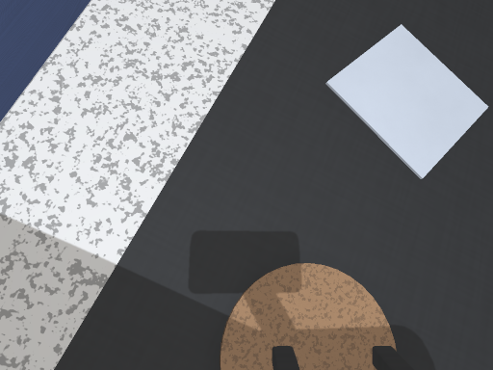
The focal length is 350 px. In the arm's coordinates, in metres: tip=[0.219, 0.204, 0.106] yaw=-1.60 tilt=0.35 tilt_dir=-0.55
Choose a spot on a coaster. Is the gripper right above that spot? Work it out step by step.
Coaster: at (304, 321)
Going straight down, the gripper lands at: (306, 347)
Offset right in the picture ~ 0.000 m
Offset up in the picture ~ 0.013 m
Picture right, in the arm's axes = (cos(yaw), sin(yaw)) = (cos(-1.60), sin(-1.60)) = (-0.029, -1.000)
Picture up, in the arm's axes = (-sin(yaw), cos(yaw)) = (1.000, -0.029)
Move = offset right * picture right + offset up * picture up = 0.000 * (-0.029, -1.000) + 0.013 * (1.000, -0.029) = (0.013, 0.000) m
New position = tip + move = (0.219, 0.204) + (0.013, 0.000) = (0.232, 0.204) m
Length of the move = sqrt(0.013**2 + 0.000**2) = 0.013 m
Lined up (within 0.02 m)? 0.013 < 0.02, so yes
